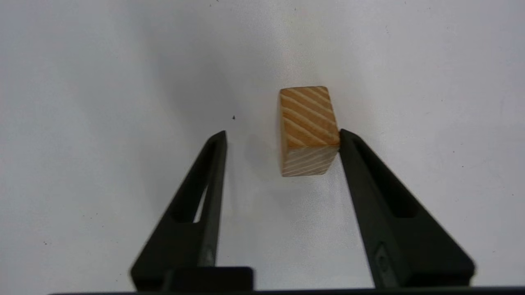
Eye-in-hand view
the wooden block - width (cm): 2.6
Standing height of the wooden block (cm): 2.5
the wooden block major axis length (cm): 4.7
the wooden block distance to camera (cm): 12.1
